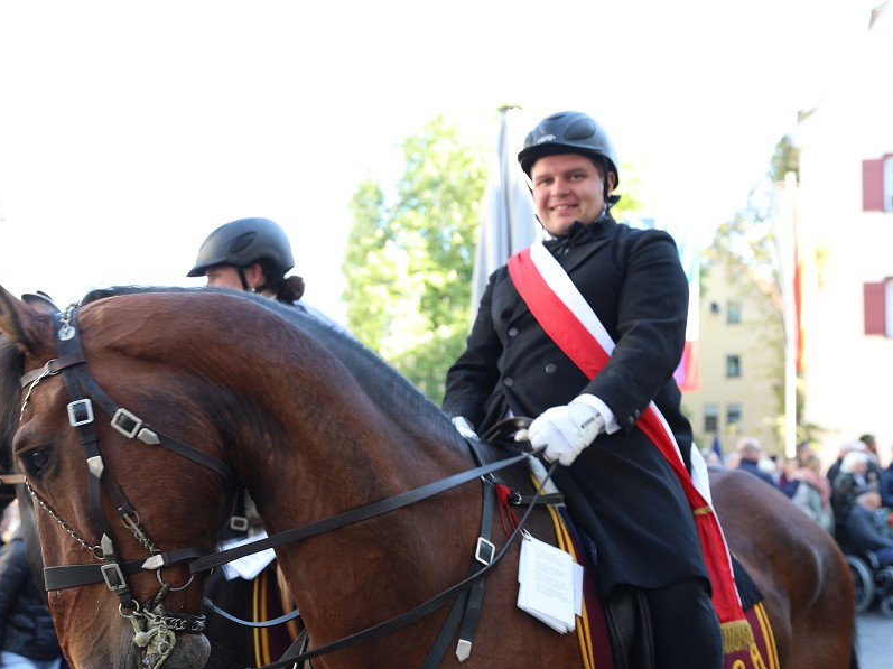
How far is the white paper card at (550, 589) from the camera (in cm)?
293.6
